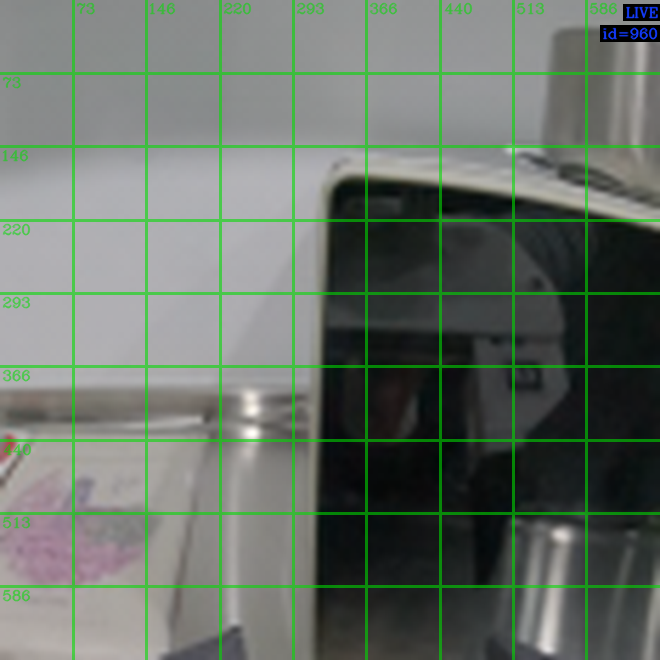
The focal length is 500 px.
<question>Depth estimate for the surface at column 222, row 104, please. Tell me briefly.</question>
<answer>It's about 16.7 inches away.</answer>
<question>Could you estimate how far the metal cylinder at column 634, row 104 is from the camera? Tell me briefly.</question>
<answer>Roughly 4.4 inches from the viewpoint.</answer>
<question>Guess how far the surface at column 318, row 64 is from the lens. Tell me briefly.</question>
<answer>Around 16.3 inches.</answer>
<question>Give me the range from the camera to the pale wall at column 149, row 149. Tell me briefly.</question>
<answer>It's 17.1 inches away.</answer>
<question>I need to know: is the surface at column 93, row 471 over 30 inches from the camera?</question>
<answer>No.</answer>
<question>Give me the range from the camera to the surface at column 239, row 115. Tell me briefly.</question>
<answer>16.9 inches from the camera.</answer>
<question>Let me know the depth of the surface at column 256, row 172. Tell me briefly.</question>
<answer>It's about 17.7 inches away.</answer>
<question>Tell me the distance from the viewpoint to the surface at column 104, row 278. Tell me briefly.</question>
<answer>18.9 inches or so.</answer>
